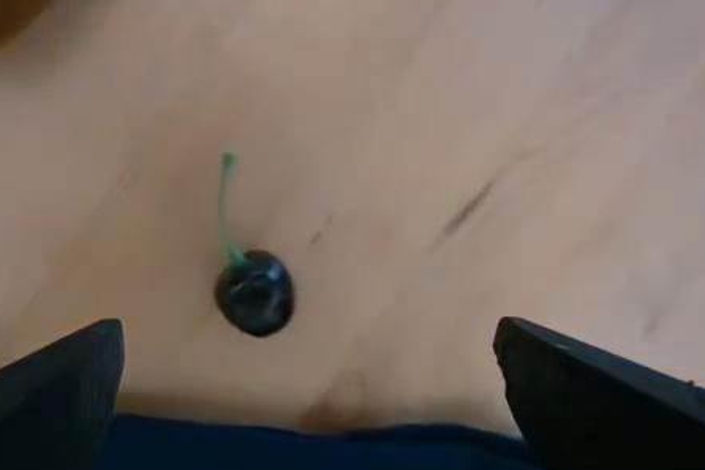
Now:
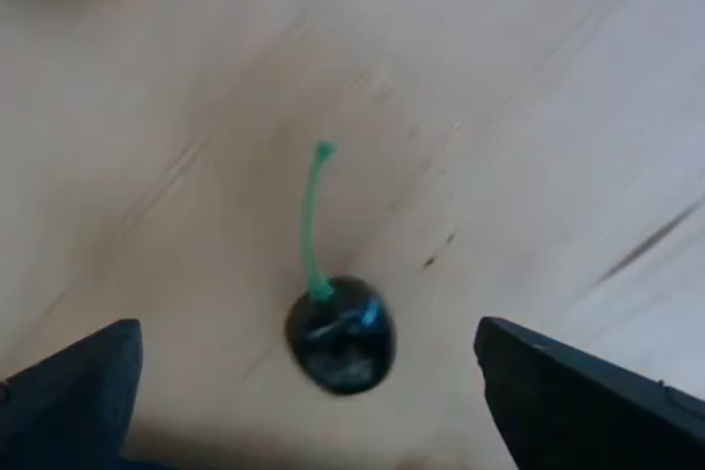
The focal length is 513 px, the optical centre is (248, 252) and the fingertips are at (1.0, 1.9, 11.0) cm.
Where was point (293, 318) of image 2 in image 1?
[219, 285]
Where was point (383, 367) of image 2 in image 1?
[288, 311]
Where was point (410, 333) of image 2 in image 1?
[309, 287]
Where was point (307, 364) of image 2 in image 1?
[233, 317]
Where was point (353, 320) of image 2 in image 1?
[260, 276]
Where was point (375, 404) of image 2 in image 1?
[288, 340]
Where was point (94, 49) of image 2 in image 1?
[56, 100]
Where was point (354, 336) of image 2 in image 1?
[263, 287]
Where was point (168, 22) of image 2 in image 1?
[111, 76]
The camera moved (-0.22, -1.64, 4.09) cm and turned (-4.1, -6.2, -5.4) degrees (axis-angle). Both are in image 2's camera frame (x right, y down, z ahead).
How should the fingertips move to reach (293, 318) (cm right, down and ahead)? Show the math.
Same point in image 1: (219, 285)
Lens distortion: small
Without the rotation = (219, 285) rotated by (4.1, 6.2, 5.4) degrees = (273, 248)
Shift in y = 248 - 318 = -70 px
Pixels from centre = 248 - 252 = -4 px
Depth = (focal length × move down - pixels from centre × move ahead) / shift = (513 × (-1.64) - (-4) × 4.09) / (-70) = (-841.32 - (-16.36)) / (-70) = -824.96 / (-70) = 11.8 cm
Right of the camera = (x - centre x) × depth / focal length = (293 - 248) × 11.8 / 513 = 1.0 cm
Down from the camera = (y - centre y) × depth / focal length = (318 - 252) × 11.8 / 513 = 1.5 cm
From the fingertips = (right, down, depth) - fingertips = (1.0, 1.5, 11.8) - (1.0, 1.9, 11.0) = (0.0, -0.4, 0.8) cm
If I closed now, would that point be between the fingertips? maybe
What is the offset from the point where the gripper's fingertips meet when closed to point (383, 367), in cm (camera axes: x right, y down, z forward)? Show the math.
Same point in image 1: (288, 311)
Lens distortion: small
Without the rotation = (288, 311) rotated by (4.1, 6.2, 5.4) degrees = (340, 281)
Shift in y = 281 - 367 = -86 px
Pixels from centre = 281 - 252 = 29 px
Depth = (focal length × move down - pixels from centre × move ahead) / shift = (513 × (-1.64) - 29 × 4.09) / (-86) = (-841.32 - 118.61) / (-86) = -959.93 / (-86) = 11.2 cm
Right of the camera = (x - centre x) × depth / focal length = (383 - 248) × 11.2 / 513 = 2.9 cm
Down from the camera = (y - centre y) × depth / focal length = (367 - 252) × 11.2 / 513 = 2.5 cm
From the fingertips = (right, down, depth) - fingertips = (2.9, 2.5, 11.2) - (1.0, 1.9, 11.0) = (1.9, 0.6, 0.2) cm
If I closed now, would that point be between the fingertips? yes
